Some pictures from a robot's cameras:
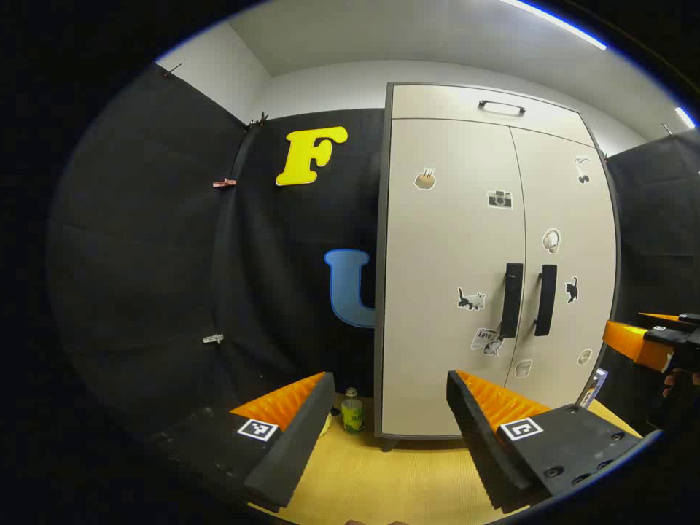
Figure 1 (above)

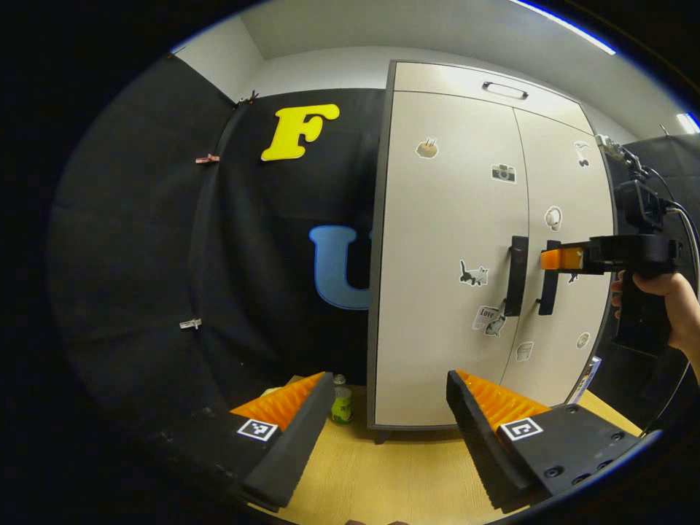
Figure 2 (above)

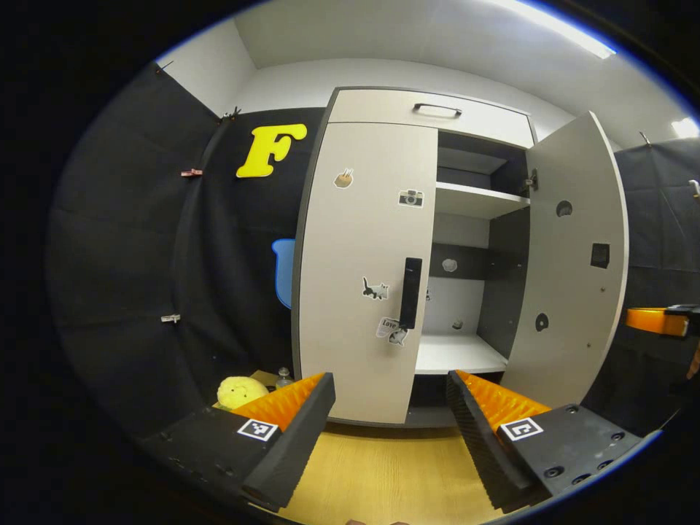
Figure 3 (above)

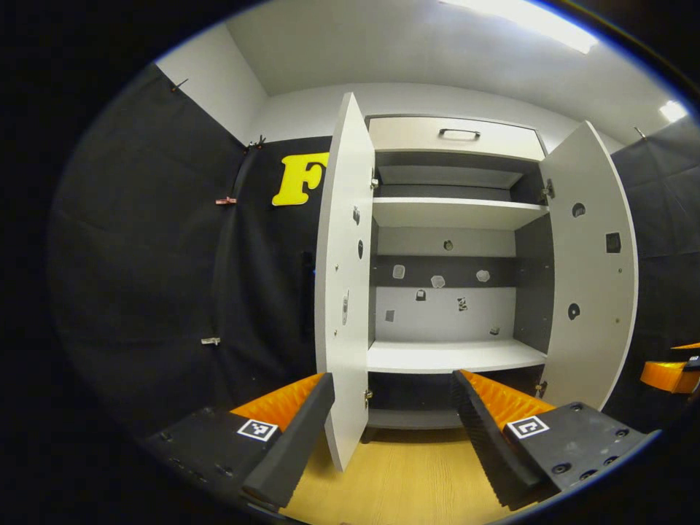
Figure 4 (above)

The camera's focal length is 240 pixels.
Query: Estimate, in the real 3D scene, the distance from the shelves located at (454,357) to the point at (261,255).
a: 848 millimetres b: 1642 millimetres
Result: a
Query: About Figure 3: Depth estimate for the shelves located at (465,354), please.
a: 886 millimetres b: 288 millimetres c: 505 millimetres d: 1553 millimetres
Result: c
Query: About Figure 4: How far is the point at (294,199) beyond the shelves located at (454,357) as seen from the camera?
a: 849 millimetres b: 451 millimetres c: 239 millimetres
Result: b
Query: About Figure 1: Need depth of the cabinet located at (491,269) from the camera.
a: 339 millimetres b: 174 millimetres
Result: a
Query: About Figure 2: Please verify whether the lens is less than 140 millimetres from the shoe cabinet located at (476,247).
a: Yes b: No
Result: b
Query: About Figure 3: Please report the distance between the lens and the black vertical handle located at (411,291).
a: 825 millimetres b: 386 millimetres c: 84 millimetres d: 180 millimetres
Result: b
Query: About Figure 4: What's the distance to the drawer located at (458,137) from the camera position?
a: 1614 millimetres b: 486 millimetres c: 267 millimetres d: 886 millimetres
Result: b
